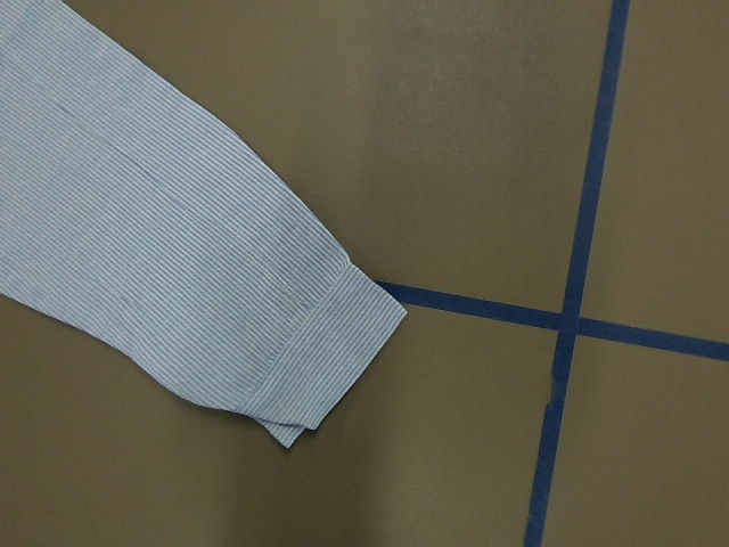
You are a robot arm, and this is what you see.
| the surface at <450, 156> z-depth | 30.7 centimetres |
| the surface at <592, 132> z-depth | 30.4 centimetres |
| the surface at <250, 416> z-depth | 30.2 centimetres |
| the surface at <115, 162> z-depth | 31.7 centimetres |
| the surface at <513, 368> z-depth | 29.8 centimetres |
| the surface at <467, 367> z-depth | 30.0 centimetres |
